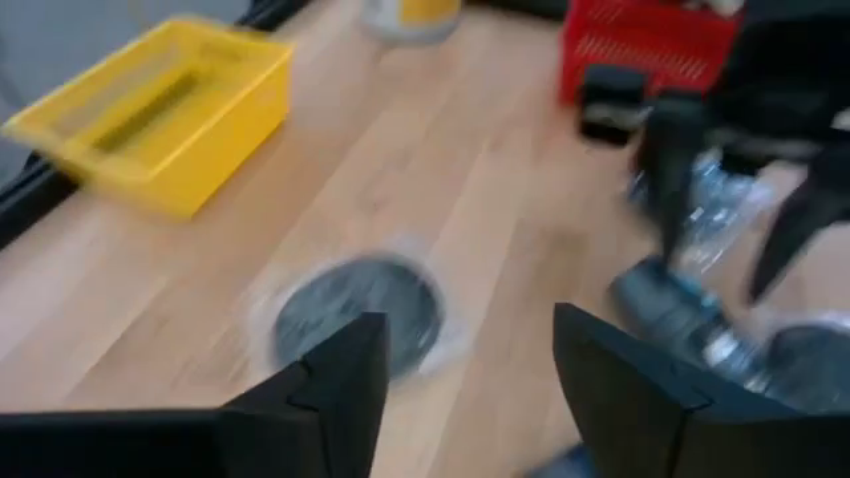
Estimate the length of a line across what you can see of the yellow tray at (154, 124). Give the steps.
Actual span ≈ 12.0 cm
Edges: (110, 55), (233, 170)
Apparent span = sqrt((233 - 110)^2 + (170 - 55)^2) = 168 px
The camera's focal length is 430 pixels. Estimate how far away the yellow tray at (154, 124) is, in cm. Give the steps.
Depth = focal length * actual span / apparent span = 430 * 12.0 / 168 = 30.7 cm
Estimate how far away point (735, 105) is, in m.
0.203
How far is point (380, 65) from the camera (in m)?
0.412
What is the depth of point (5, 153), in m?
0.301
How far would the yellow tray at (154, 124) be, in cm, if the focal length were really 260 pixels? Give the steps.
Depth = focal length * actual span / apparent span = 260 * 12.0 / 168 = 18.6 cm
